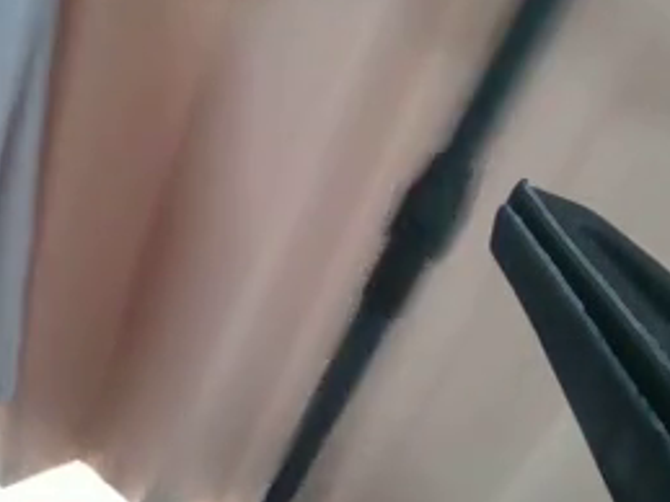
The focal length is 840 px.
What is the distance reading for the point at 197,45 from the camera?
0.68 m

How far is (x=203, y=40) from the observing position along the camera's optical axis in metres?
0.68

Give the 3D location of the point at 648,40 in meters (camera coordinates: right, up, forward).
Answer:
(0.237, 0.165, 0.728)

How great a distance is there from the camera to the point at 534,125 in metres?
0.77

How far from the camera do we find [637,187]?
2.699 feet

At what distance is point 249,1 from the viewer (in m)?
0.66

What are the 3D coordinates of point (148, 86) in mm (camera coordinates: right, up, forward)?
(-157, 140, 698)

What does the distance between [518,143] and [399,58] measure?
0.14 m

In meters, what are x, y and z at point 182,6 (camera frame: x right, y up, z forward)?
(-0.120, 0.193, 0.655)

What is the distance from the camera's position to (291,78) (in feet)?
2.35

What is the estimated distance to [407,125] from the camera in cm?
76.3

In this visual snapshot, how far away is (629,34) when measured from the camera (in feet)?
2.37

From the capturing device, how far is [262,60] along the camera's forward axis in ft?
2.30
